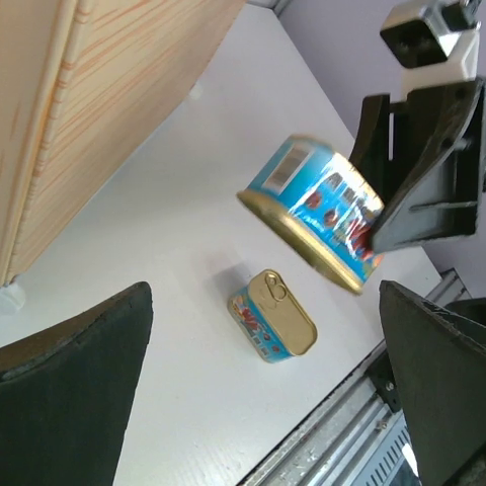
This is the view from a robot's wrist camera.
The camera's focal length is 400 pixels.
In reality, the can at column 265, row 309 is 9.4 centimetres wide.
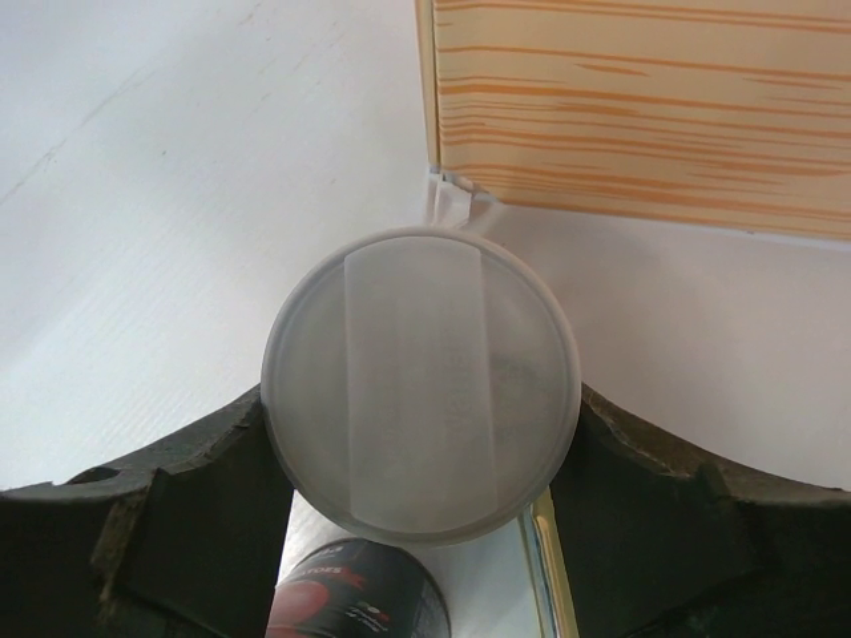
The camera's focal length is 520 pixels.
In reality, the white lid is 6.6 centimetres wide.
